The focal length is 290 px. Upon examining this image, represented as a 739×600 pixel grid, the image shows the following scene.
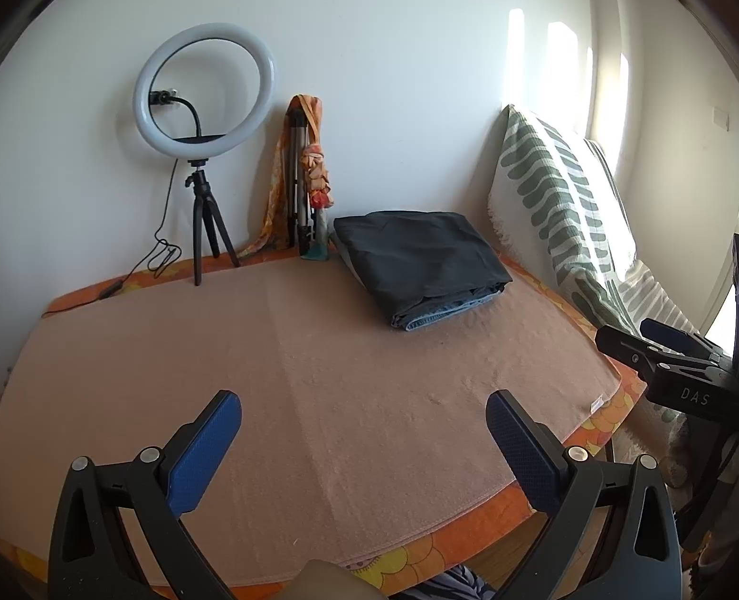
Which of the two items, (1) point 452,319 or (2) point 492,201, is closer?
(1) point 452,319

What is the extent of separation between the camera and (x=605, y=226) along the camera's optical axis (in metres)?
0.69

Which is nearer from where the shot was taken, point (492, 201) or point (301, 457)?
point (301, 457)

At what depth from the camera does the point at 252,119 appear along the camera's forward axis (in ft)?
1.21

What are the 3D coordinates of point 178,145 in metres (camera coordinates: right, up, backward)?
(-0.282, 0.232, -0.330)

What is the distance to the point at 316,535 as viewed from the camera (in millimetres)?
196

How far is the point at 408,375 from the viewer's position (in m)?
0.36

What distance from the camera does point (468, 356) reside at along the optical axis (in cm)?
39.9

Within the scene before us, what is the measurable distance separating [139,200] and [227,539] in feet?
1.82

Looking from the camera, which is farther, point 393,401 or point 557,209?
point 557,209

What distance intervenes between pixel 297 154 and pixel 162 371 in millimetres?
400

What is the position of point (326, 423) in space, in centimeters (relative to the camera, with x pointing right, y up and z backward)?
(-4.5, -13.1, -29.5)

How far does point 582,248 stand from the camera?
23.24 inches

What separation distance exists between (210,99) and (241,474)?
1.814ft

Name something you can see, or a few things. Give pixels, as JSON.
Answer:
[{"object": "ring light", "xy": [206, 89]}]

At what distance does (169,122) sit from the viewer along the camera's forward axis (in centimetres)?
34.8

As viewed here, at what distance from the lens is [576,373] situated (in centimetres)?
38.7

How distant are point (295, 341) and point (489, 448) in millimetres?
279
